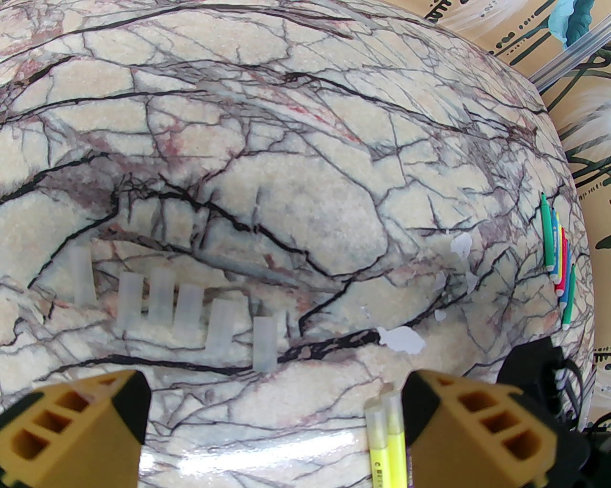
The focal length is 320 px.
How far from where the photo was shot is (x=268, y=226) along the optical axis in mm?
220

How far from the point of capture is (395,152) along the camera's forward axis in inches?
10.66

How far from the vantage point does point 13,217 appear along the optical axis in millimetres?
168

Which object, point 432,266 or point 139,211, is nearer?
point 139,211

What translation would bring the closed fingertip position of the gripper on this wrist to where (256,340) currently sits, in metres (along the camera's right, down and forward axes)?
(-0.009, 0.022, 0.103)

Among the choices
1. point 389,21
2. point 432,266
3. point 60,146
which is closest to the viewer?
point 60,146

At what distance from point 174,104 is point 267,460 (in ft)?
0.891

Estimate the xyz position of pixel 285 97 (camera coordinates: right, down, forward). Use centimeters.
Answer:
(0.7, -11.6, 25.2)

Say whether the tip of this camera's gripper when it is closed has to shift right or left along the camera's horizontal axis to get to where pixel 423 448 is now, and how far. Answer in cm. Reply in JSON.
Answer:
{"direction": "right", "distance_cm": 5.0}

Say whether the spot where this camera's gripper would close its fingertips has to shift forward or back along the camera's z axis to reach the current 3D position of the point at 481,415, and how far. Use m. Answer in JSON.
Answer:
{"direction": "back", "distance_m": 0.036}

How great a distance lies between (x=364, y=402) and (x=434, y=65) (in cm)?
40.2

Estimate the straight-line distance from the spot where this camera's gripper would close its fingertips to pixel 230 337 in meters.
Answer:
0.102

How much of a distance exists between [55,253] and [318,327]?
0.618ft

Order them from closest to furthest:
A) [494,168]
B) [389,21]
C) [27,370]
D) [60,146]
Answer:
[27,370] < [60,146] < [494,168] < [389,21]

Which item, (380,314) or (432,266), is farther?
(432,266)

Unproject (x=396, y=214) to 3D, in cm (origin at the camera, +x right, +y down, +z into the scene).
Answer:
(9.9, -1.6, 25.3)

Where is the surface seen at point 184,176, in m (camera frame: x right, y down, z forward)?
(-0.065, -0.040, 0.212)

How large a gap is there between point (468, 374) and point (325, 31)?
15.10 inches

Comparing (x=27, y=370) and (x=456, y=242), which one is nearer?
(x=27, y=370)

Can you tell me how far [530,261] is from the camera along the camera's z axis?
30.5 centimetres

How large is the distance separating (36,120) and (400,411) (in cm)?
37.2

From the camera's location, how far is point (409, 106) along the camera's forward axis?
0.295m

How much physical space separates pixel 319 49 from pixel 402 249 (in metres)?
0.211

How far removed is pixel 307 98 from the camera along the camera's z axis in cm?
25.8

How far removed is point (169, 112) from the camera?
0.723 ft

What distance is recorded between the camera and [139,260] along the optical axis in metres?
0.191

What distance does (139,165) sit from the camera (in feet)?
0.671
